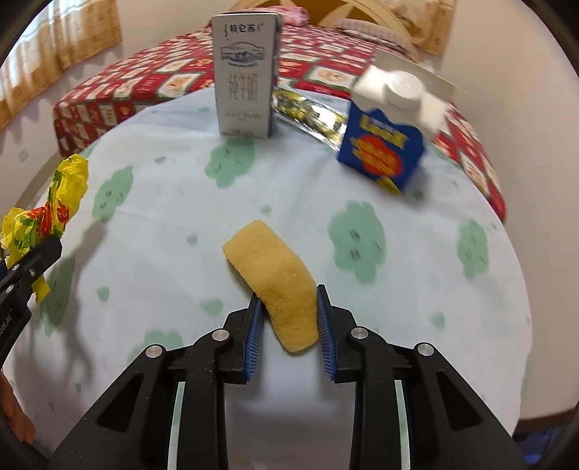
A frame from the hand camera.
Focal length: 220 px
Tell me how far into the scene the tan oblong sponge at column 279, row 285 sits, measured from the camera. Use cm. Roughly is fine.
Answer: Approx. 11 cm
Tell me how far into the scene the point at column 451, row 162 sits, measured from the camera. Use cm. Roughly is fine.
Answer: Approx. 21 cm
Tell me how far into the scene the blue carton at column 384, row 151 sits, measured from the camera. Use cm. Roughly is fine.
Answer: Approx. 16 cm
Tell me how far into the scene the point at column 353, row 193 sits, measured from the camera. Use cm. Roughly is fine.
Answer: Approx. 18 cm
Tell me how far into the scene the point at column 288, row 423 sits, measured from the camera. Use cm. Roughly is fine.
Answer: Approx. 9 cm
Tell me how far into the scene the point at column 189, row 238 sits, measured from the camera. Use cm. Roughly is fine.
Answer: Approx. 14 cm
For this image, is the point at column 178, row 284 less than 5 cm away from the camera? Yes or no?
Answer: No
